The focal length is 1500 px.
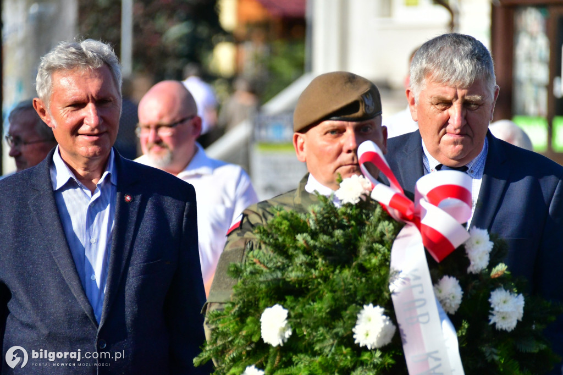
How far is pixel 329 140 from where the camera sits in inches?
223

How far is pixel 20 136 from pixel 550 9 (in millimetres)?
10712

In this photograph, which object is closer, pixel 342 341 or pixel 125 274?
pixel 342 341

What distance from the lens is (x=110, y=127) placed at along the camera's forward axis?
589 centimetres

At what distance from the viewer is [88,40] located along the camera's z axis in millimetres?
6113

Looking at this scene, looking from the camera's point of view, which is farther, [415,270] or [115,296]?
[115,296]

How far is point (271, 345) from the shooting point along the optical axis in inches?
165

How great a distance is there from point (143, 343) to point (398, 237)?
165 centimetres

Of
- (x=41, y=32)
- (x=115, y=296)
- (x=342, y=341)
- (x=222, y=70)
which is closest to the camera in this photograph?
(x=342, y=341)

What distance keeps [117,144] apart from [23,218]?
23.1 ft

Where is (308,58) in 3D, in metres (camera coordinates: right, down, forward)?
(0.63, -2.98, 34.69)

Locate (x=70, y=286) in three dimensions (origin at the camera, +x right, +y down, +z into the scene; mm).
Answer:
(-754, 353, 5371)

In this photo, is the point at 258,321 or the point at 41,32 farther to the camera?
the point at 41,32

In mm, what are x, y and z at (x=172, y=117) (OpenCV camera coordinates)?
(-673, -431, 9305)

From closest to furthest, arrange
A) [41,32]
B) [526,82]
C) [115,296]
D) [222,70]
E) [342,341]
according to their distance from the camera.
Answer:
[342,341] < [115,296] < [41,32] < [526,82] < [222,70]

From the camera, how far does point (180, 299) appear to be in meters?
5.82

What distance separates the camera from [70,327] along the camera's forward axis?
5.35 metres

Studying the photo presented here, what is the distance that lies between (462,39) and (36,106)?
174 cm

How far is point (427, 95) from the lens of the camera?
596 cm

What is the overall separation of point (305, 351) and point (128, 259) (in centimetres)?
161

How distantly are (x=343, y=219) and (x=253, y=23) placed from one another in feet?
149

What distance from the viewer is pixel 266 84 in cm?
4259

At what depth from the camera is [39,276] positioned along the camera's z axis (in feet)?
17.8
